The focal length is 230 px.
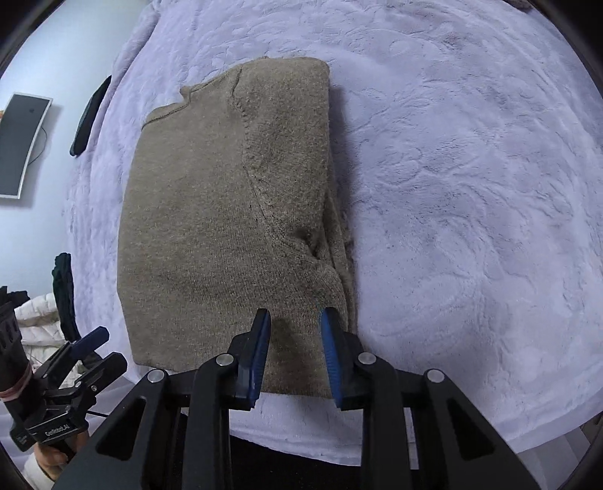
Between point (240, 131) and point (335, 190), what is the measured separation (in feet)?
0.272

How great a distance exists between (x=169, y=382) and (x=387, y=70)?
0.269 meters

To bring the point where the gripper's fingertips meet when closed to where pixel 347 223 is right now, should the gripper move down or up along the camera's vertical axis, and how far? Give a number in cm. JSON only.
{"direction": "up", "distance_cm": 6.1}

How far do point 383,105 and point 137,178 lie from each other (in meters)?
0.248

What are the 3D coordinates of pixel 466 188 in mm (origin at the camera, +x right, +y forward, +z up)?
(115, 124, 48)

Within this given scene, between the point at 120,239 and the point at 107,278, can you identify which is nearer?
the point at 120,239

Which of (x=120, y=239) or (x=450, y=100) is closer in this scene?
(x=450, y=100)

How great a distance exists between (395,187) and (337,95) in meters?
0.104

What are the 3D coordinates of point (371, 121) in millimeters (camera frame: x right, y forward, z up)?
(58, 155, 108)

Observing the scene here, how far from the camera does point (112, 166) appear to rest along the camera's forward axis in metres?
0.340

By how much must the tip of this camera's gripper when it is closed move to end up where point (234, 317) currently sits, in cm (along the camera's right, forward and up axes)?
(-4.3, 1.9, -0.3)

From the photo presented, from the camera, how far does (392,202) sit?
0.146 meters

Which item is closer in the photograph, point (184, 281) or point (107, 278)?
point (184, 281)

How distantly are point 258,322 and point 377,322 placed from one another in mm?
82

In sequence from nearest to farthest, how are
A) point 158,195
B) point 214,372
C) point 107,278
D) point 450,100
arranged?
point 214,372 → point 450,100 → point 158,195 → point 107,278

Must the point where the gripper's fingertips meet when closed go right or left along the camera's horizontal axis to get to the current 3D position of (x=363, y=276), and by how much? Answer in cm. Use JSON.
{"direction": "right", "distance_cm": 4.2}

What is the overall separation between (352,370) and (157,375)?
70mm

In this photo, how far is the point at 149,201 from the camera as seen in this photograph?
0.180m

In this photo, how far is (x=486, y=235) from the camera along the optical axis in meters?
0.117

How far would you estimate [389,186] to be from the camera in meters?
0.147

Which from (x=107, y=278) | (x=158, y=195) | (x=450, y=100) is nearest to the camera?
(x=450, y=100)

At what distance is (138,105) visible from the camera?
0.318 metres

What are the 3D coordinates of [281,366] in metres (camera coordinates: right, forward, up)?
(-0.011, 0.138, -0.069)

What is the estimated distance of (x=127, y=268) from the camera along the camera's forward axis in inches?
6.91

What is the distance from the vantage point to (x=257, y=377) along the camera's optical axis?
0.255 ft

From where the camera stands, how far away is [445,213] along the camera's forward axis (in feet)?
0.430

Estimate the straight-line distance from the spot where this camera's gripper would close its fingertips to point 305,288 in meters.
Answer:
0.020
